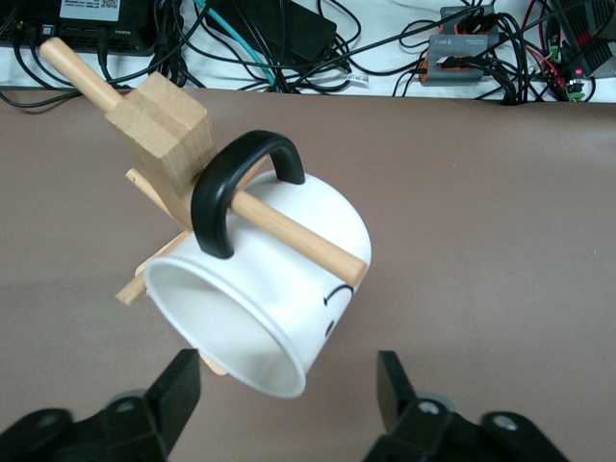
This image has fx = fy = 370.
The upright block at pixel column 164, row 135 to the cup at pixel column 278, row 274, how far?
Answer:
0.072 meters
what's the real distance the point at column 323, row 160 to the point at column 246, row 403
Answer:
0.320 meters
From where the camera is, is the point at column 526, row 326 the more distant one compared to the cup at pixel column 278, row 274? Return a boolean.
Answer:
true
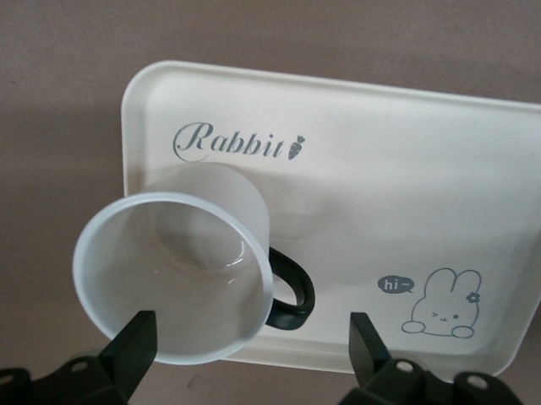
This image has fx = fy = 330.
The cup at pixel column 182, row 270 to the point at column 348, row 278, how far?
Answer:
0.123 meters
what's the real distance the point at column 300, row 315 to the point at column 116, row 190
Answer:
0.155 meters
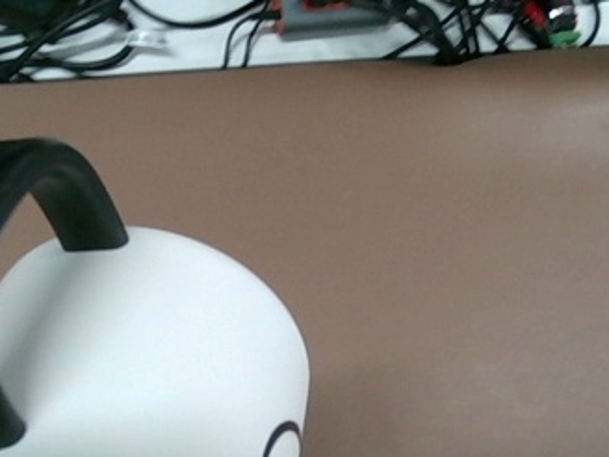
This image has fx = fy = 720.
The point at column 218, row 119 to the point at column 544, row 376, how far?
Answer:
0.310 meters
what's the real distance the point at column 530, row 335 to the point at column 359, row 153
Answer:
0.190 meters
